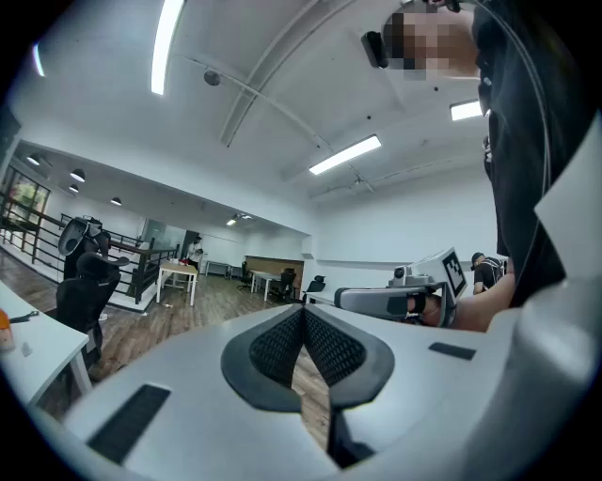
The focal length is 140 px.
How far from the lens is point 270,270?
5.854 metres

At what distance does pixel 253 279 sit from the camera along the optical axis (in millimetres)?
5488

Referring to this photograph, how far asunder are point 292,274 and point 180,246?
6.194 m

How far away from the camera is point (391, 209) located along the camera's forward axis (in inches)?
107.18

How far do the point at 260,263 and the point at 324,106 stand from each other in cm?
626.8

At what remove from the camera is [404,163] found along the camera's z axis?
7.545ft

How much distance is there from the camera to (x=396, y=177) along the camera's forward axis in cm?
252.5

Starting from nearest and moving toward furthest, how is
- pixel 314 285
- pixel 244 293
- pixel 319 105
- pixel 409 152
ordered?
pixel 319 105
pixel 409 152
pixel 314 285
pixel 244 293

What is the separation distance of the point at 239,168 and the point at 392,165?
3256mm

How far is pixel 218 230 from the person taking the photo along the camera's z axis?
6258mm

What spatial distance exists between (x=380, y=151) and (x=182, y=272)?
4.579 metres

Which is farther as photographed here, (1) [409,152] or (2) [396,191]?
(2) [396,191]

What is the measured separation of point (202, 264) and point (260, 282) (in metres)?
2.983

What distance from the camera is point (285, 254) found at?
205.93 inches

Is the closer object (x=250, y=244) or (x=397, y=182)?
(x=397, y=182)

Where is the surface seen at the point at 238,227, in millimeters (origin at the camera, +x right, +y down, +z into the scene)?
(-3132, -454, 6752)

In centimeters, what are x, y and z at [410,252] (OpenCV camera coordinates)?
(206.7, 29.2, 227.7)

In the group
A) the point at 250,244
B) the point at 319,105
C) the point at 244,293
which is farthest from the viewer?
the point at 250,244

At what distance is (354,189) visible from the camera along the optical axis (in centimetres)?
328.2

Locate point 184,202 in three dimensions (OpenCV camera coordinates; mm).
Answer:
(-5400, -1605, 5418)

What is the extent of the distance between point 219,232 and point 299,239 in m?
4.120

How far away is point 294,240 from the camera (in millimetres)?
5047

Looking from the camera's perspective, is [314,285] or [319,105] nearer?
[319,105]
